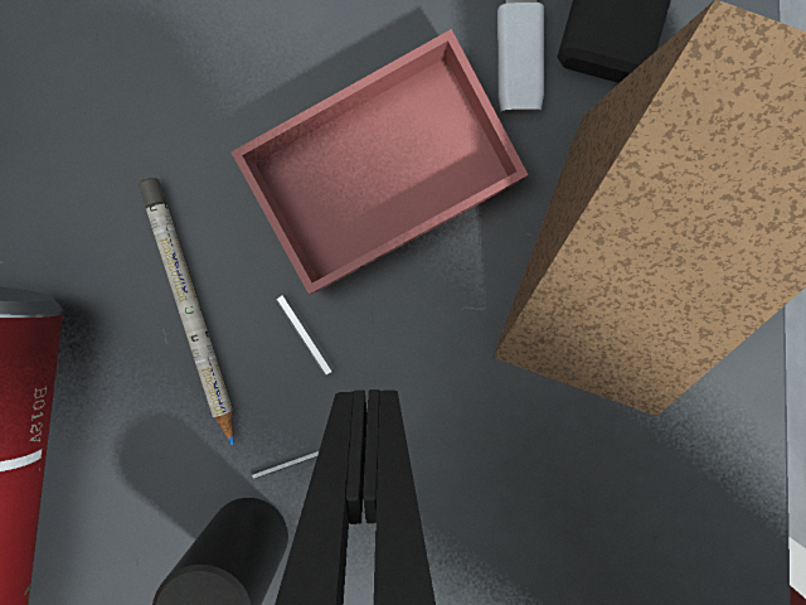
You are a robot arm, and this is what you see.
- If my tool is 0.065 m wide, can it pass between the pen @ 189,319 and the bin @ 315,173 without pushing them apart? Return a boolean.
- false
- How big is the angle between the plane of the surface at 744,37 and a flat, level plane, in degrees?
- 48°
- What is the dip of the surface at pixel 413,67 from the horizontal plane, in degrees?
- 89°
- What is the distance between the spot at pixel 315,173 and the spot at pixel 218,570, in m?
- 0.145 m
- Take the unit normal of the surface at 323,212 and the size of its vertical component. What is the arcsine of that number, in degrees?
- 90°
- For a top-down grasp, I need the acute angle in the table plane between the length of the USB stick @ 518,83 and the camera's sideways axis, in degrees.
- 89°
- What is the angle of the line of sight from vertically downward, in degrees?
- 4°
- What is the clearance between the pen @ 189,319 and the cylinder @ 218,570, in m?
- 0.023 m
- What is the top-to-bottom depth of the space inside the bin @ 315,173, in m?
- 0.019 m
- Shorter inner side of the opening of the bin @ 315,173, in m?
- 0.052 m
